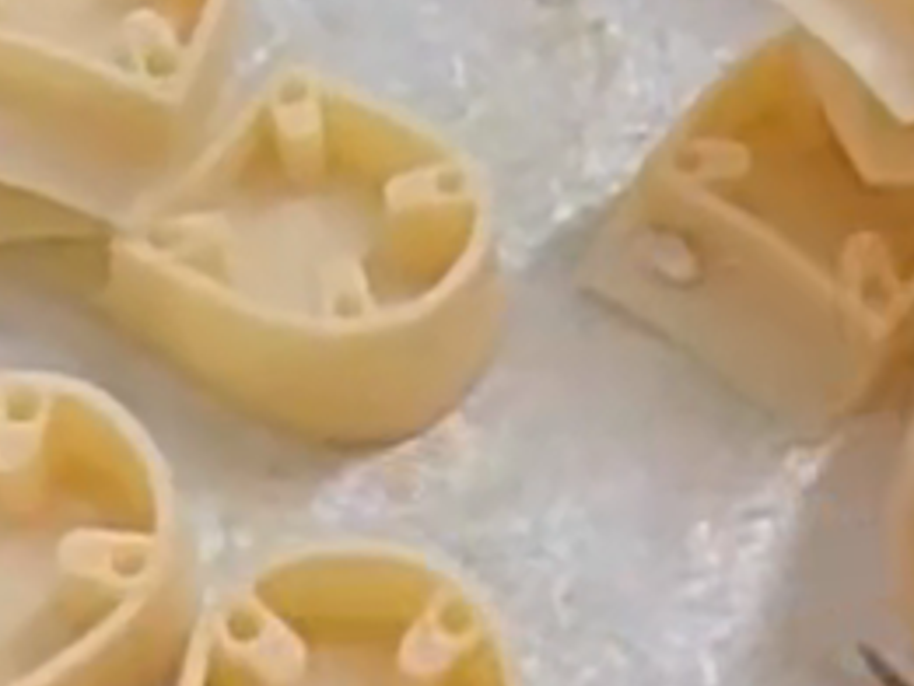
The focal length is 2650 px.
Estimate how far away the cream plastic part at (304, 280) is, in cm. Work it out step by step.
Opposite edges: (181, 172), (473, 383)
Physical size: about 5.3 cm
Size in pixels = sqrt((473 - 181)^2 + (383 - 172)^2) = 360 px
Depth = focal length * physical size / size in pixels = 2650 * 5.3 / 360 = 39.0 cm
